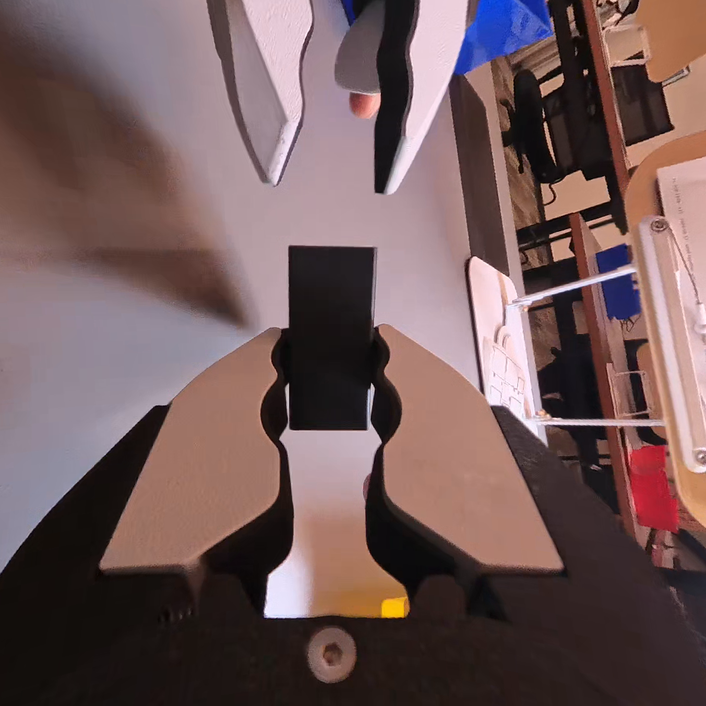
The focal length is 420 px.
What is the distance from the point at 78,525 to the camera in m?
0.066

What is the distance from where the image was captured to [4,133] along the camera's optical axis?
129 millimetres

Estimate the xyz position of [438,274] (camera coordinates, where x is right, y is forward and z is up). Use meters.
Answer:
(0.075, 0.386, 0.070)

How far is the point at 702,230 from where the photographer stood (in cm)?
36.3

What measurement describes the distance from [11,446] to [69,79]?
5.14 inches

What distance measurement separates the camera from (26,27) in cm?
14.0

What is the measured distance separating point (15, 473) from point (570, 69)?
85.56 inches

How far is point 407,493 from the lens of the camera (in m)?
0.074

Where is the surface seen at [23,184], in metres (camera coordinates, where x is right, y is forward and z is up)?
(-0.107, 0.131, 0.054)

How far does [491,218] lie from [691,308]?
0.253 m

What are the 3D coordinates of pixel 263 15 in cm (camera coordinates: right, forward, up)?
(-2.4, 10.9, 8.7)

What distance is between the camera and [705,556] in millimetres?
1854

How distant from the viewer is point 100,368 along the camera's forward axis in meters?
0.141

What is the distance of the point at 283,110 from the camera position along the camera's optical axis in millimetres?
120

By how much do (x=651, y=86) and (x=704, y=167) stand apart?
2673 mm

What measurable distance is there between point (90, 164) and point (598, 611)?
190 mm

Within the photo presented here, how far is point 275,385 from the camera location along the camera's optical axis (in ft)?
0.326
